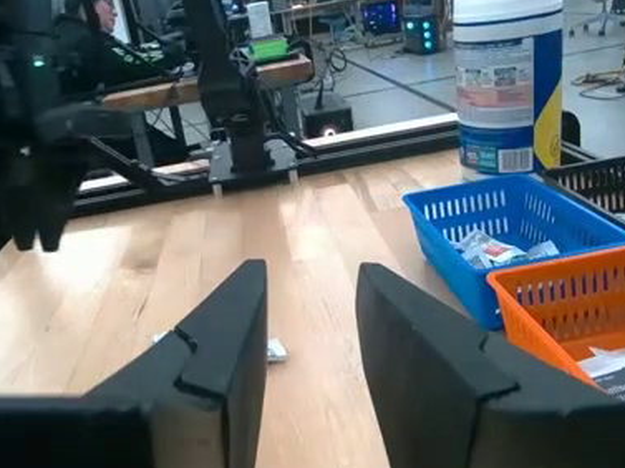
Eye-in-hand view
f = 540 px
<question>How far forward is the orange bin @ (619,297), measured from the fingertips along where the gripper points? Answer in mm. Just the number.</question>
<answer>223</answer>
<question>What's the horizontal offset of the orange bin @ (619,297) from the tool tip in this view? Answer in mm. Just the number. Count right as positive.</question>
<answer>231</answer>
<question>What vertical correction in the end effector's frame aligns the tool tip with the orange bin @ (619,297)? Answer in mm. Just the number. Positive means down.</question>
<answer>129</answer>
